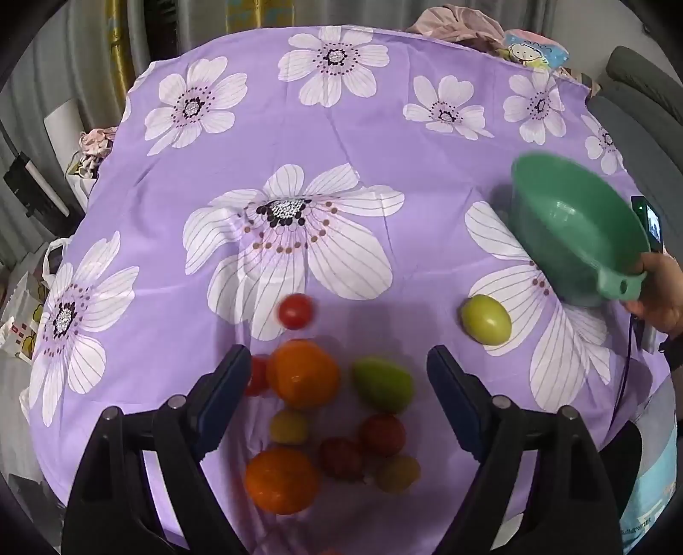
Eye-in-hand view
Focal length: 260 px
Input: From the camera's viewpoint, should the lone green fruit at (486, 319) be moved left or right to close the sideways gap to the small yellow-green fruit at (289, 426)?
Output: left
Input: In the camera image, the small red fruit at (258, 375) is present on which side of the lone green fruit at (486, 319): left or right?
Output: left
Input: With y measured upward from the image's bottom edge, is the y of the lone green fruit at (486, 319) greater than the y of the small yellow-green fruit at (289, 426)?
Output: yes
